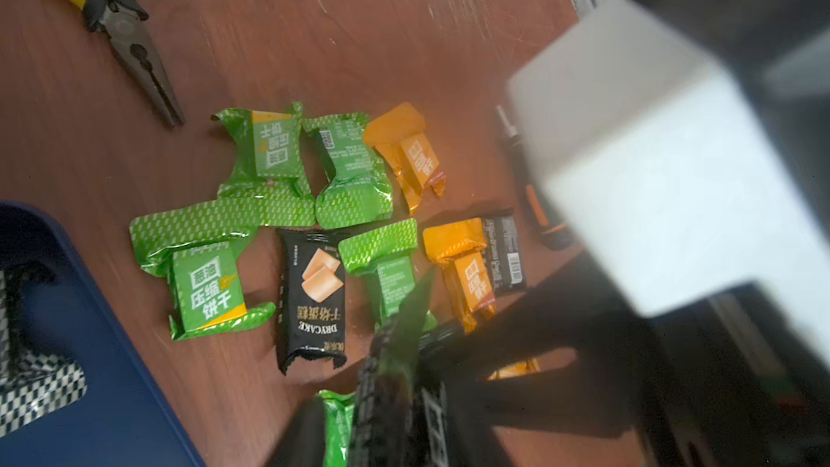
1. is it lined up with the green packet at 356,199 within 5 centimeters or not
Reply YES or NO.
NO
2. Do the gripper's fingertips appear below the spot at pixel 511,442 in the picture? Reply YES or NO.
NO.
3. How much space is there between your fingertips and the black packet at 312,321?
16.4 centimeters.
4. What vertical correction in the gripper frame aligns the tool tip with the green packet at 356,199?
It's 5.9 centimeters down.
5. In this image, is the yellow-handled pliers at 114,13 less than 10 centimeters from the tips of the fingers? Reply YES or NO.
NO
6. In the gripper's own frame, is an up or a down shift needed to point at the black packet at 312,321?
You'd move down.
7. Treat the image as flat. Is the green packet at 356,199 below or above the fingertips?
In the image, the green packet at 356,199 is above the fingertips.
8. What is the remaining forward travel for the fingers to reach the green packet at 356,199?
Around 19.6 centimeters to go.
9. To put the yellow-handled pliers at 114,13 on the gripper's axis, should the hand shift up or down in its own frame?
Shift up.
